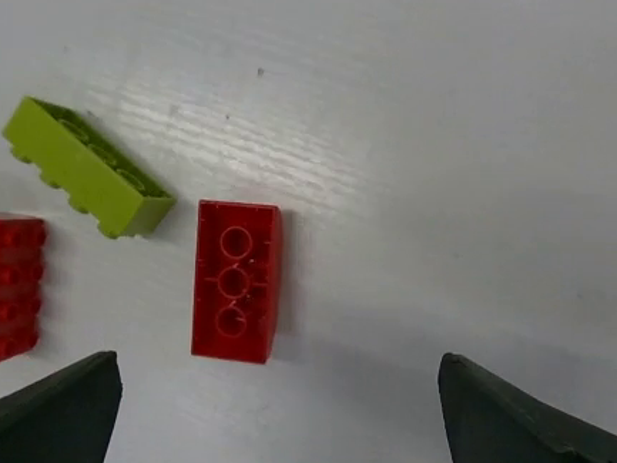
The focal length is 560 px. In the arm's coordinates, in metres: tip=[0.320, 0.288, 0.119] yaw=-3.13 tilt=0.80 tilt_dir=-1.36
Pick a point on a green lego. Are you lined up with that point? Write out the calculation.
Green lego: at (104, 184)
Spot straight below the gripper: (330, 319)
Gap right in the image ≈ -0.082 m
Gap up in the image ≈ 0.056 m
Image right, in the arm's axes = (cos(yaw), sin(yaw)) = (cos(-3.13), sin(-3.13)) = (-1.000, -0.012)
Image up, in the arm's axes = (-sin(yaw), cos(yaw)) = (0.012, -1.000)
Move = gap right × image right + gap up × image up = -0.082 × (-1.000, -0.012) + 0.056 × (0.012, -1.000) = (0.083, -0.055) m
Target = tip + move = (0.320, 0.288) + (0.083, -0.055) = (0.403, 0.233) m
Distance to move = √(0.083² + (-0.055)²) = 0.100 m
Lined up (within 0.02 m)? 0.100 ≥ 0.02, so no
